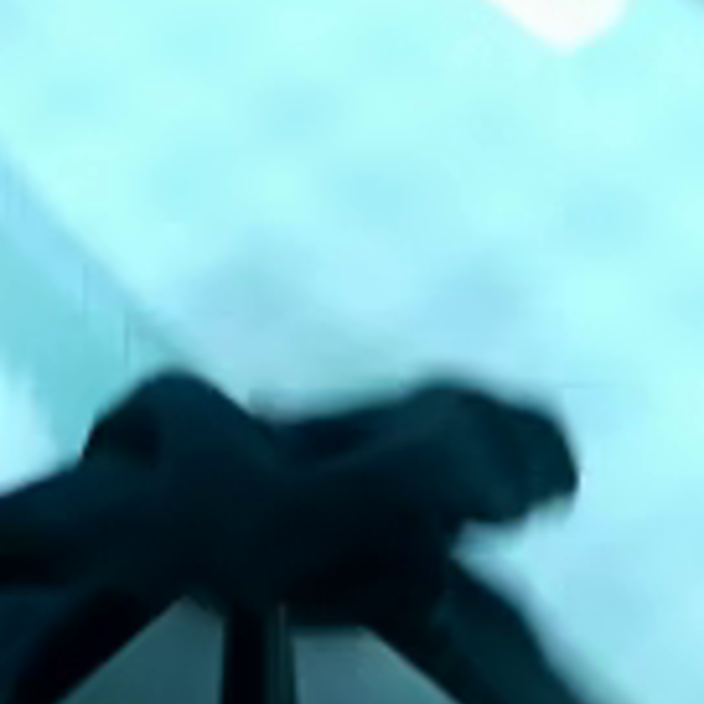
Is pixel x=566, y=489 further away from the camera than pixel x=137, y=654? Format: JSON
Answer: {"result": true}
What's the straight distance from pixel x=364, y=685 over to pixel x=137, y=654, in millimetres? Format: JSON
Answer: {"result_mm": 30}
Looking at this photo, what's the depth of pixel x=515, y=75, in millimetres? Format: JSON
Answer: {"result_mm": 634}
Of pixel x=199, y=49 and pixel x=364, y=685, which is a longer way from the camera? Format: JSON
Answer: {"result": "pixel x=199, y=49"}
Looking at this photo, what's the depth of pixel x=225, y=199, in millimetres? Format: JSON
Answer: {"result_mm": 609}
